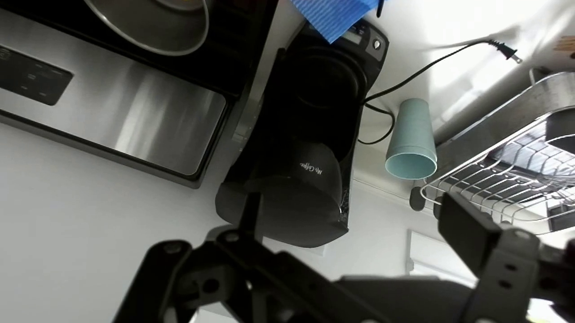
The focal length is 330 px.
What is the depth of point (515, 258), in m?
0.095
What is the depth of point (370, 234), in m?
0.741
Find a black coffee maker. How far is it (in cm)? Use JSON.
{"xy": [296, 179], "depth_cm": 42.7}
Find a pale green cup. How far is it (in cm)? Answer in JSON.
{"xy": [411, 130], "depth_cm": 59.7}
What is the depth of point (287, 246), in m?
0.666
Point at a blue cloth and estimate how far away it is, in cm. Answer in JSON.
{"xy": [334, 15], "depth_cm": 51.1}
